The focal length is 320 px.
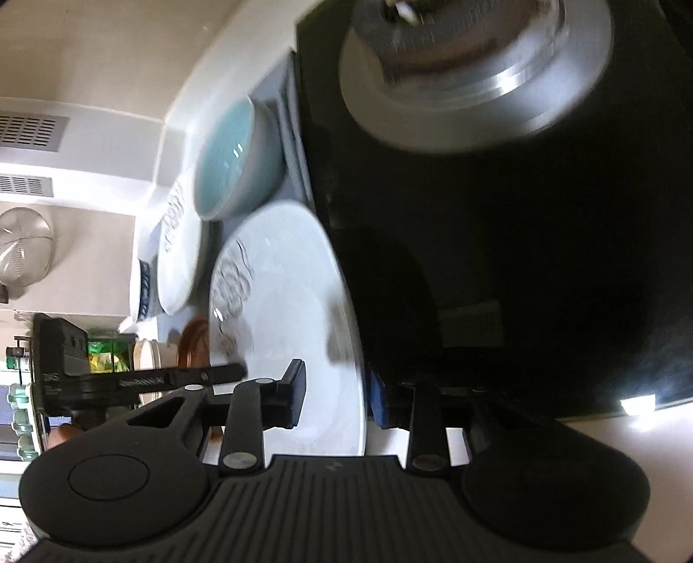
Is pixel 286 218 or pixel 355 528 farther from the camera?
pixel 286 218

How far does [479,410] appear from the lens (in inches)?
3.00

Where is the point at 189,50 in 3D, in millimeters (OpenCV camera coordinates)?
(-222, -368, 366)

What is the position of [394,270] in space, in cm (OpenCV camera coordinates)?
(3.4, -1.0, 17.7)

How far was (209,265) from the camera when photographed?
1.125 feet

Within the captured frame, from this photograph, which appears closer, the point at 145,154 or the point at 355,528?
the point at 355,528

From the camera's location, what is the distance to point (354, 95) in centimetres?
20.2

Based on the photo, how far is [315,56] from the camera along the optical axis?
0.241 meters

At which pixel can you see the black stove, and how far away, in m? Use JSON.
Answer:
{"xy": [519, 259], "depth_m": 0.127}

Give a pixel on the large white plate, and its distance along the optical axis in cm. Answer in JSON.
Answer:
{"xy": [177, 256], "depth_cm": 45.0}

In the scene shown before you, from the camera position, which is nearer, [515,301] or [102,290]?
[515,301]

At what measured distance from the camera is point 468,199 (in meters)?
0.146

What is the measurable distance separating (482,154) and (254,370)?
217mm

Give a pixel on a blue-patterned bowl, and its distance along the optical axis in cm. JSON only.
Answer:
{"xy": [141, 285], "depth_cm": 45.8}

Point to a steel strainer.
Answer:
(26, 247)

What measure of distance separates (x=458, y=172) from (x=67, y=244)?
66.3cm

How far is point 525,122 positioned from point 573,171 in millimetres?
36

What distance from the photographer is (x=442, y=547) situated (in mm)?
35

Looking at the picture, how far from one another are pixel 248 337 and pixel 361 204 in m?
0.137

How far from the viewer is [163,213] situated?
0.574 metres

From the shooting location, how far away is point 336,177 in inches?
8.40
